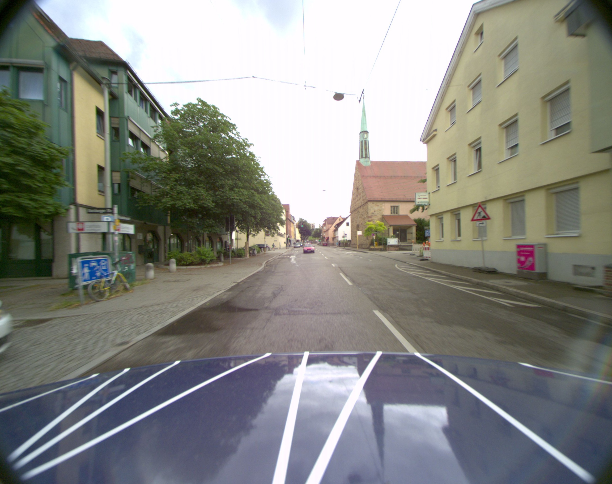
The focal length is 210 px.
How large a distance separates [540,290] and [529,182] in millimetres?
3678

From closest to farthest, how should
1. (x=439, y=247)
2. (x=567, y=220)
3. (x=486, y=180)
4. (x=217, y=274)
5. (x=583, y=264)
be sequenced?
1. (x=583, y=264)
2. (x=567, y=220)
3. (x=486, y=180)
4. (x=217, y=274)
5. (x=439, y=247)

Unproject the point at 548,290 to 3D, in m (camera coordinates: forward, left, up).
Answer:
(6.60, -7.41, -1.40)

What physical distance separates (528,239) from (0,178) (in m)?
17.0

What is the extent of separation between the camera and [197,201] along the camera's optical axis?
1295 centimetres

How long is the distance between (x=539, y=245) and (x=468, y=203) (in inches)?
144

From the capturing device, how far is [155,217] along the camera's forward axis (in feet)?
52.8

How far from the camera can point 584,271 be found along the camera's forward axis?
6.09 m

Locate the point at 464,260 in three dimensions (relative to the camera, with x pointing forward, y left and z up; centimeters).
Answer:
(1095, -802, -80)

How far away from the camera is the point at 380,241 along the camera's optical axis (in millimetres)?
34687

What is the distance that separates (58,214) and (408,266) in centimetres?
1716

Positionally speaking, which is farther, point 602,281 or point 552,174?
point 552,174

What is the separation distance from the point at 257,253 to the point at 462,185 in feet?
73.3

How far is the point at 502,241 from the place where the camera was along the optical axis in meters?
8.68

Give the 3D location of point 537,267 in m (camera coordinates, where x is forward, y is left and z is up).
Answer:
(7.09, -7.58, -0.76)

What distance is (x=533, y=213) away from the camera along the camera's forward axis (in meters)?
7.44

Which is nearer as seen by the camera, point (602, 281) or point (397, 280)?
point (602, 281)

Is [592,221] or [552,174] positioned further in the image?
[552,174]

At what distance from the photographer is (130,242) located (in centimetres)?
1457

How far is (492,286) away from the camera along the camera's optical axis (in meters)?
7.44

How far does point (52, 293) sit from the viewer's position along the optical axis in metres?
7.83

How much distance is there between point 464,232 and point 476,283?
3.96 metres

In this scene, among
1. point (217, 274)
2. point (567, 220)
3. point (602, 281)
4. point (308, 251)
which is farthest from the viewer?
point (308, 251)
